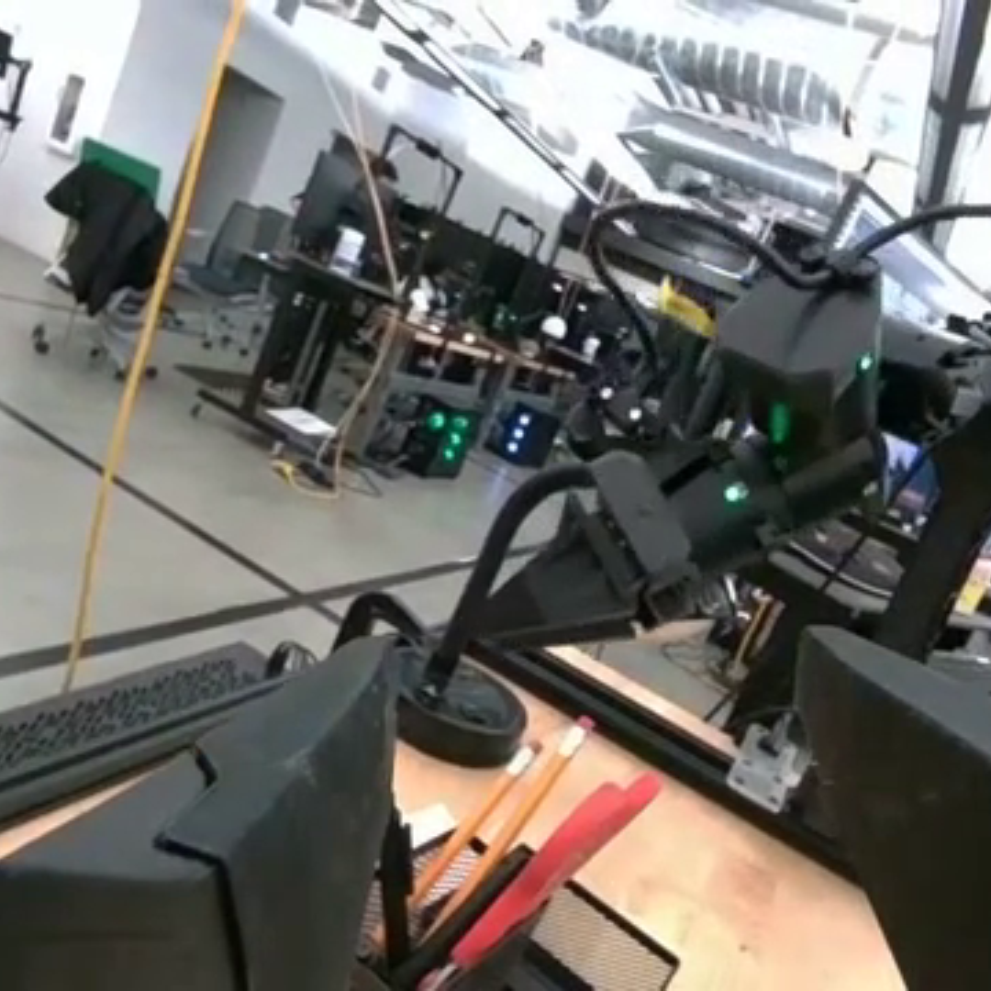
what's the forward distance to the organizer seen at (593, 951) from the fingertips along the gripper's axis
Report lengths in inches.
Looks like 10.3 inches.
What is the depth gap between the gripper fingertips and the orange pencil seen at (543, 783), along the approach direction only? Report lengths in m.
Looks like 0.229 metres.
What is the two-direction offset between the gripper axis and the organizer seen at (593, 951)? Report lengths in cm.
Shift 3.2 centimetres right and 32.4 centimetres down.
